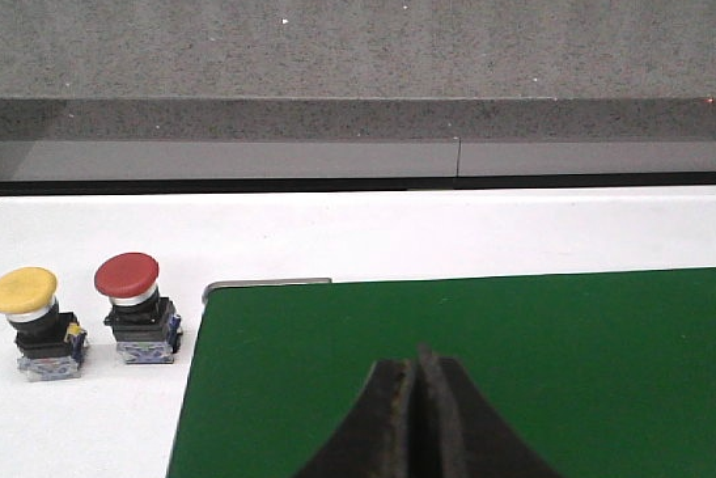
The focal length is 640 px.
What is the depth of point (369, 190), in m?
0.600
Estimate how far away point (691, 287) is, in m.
0.412
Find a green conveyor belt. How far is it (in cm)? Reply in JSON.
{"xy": [668, 380], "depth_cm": 35.7}
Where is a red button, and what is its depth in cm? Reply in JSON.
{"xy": [127, 275], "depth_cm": 40.5}
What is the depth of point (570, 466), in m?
0.318
